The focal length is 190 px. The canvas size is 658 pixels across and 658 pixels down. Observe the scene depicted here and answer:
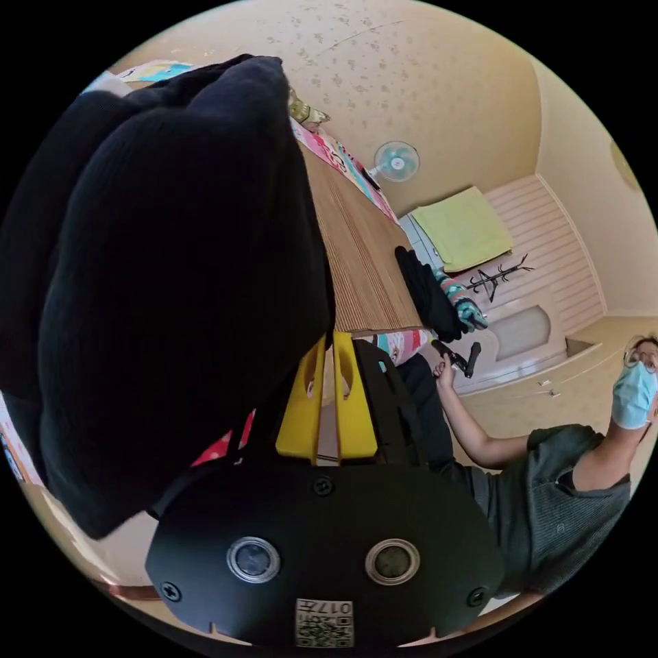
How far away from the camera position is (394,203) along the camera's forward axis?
1.831 metres

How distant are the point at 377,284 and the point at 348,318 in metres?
0.218

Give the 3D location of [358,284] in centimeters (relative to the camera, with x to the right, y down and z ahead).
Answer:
(6.0, -11.6, 42.1)

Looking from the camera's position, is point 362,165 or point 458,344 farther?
point 458,344

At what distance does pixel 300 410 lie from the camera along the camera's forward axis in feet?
0.242

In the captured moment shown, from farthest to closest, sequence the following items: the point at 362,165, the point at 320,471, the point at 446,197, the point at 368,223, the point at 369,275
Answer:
the point at 446,197 > the point at 362,165 > the point at 368,223 > the point at 369,275 > the point at 320,471

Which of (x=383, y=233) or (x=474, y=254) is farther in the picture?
(x=474, y=254)

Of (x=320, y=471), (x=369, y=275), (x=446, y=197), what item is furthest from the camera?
(x=446, y=197)

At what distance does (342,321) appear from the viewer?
0.327 metres

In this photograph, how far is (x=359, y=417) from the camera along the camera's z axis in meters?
0.072

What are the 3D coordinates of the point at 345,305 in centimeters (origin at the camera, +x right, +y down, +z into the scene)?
(2.6, -5.7, 35.1)

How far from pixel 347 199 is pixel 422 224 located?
5.769ft

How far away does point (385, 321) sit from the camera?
0.465 metres

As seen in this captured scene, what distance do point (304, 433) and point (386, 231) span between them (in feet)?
3.373

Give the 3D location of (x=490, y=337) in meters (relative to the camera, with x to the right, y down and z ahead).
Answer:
(1.998, 0.016, 1.955)

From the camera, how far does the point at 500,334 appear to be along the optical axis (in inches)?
73.92

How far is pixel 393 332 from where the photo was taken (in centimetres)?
47.7

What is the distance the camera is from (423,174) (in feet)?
4.671

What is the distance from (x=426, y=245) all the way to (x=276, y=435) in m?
2.383

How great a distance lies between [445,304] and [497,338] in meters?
1.911

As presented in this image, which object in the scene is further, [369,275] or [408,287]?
[408,287]

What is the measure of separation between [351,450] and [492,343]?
2.771 metres

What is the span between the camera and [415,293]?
2.498 feet
